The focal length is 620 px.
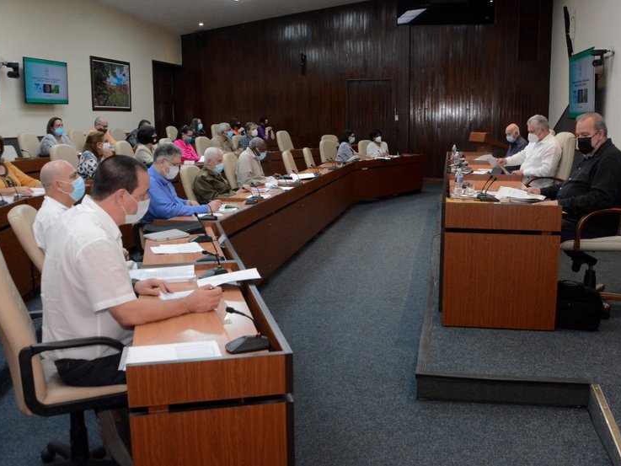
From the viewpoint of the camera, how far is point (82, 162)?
228 inches

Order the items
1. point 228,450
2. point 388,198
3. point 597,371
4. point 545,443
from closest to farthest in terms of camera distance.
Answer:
point 228,450 < point 545,443 < point 597,371 < point 388,198

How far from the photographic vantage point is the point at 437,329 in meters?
3.59

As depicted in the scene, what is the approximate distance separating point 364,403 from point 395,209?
20.3ft

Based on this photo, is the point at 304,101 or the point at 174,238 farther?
the point at 304,101

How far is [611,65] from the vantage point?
7337 millimetres

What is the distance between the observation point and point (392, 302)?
14.8 ft

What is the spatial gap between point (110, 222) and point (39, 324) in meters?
2.15

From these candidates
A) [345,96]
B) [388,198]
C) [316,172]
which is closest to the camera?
[316,172]

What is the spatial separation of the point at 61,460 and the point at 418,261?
398cm

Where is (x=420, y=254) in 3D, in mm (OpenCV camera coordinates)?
(1058, 212, 6003)

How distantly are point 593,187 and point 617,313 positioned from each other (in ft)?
2.59

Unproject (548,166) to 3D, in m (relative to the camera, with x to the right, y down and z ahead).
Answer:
(2.22, -0.62, 5.81)

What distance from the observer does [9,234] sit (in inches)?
159

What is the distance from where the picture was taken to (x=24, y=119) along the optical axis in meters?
8.93

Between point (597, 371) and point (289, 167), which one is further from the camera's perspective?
point (289, 167)

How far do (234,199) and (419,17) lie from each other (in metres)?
8.63

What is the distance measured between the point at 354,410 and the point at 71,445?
125cm

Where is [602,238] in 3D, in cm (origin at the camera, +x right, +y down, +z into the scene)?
(178, 4, 380)

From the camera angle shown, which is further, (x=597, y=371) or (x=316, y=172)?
(x=316, y=172)

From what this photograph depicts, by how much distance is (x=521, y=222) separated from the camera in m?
3.46

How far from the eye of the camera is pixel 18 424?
273 centimetres

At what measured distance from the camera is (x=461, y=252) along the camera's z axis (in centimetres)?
354
